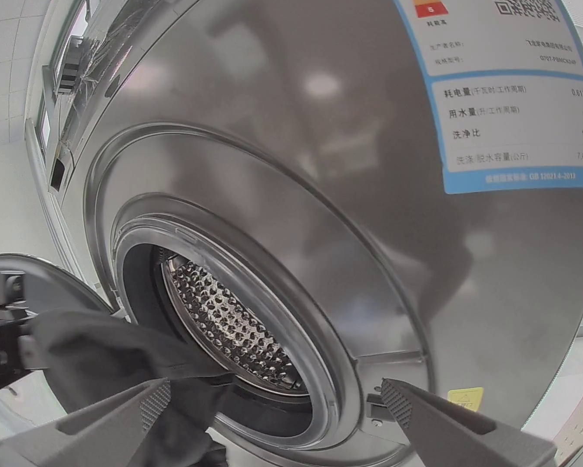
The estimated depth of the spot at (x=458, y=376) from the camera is 3.9 inches.
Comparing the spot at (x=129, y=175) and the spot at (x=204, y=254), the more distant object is the spot at (x=129, y=175).
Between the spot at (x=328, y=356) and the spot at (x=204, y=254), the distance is 4.6 inches.
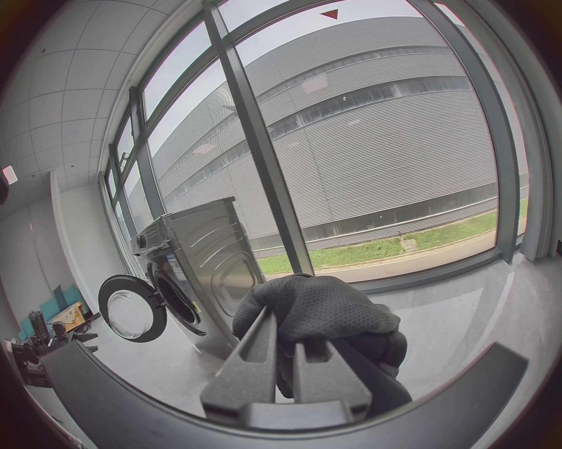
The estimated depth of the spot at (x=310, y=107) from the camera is 26.7 inches.
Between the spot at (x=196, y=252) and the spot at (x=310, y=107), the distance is 34.6 inches.
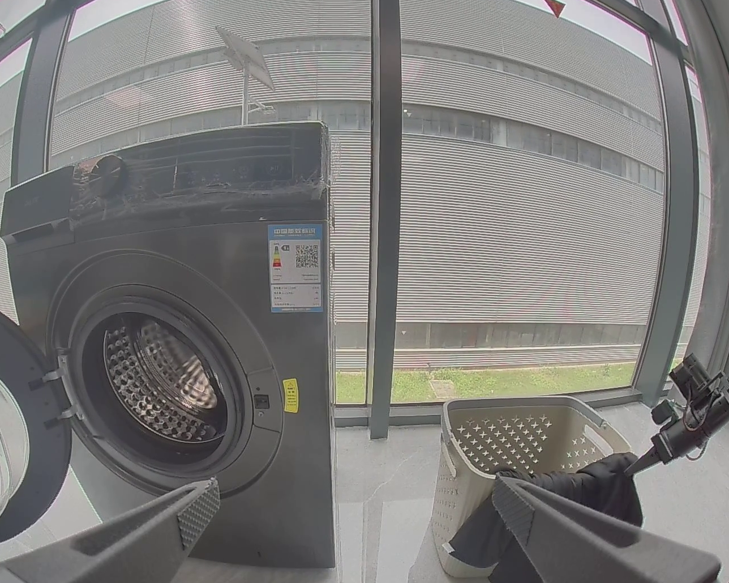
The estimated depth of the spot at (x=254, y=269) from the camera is 13.8 inches.
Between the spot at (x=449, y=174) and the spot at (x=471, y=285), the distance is 15.7 inches.
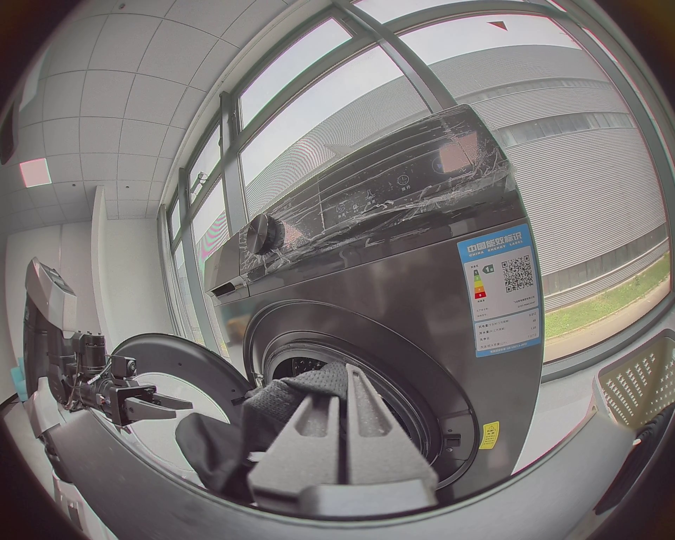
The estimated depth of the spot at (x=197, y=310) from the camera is 78.9 inches.
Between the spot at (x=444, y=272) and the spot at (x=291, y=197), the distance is 7.9 inches.
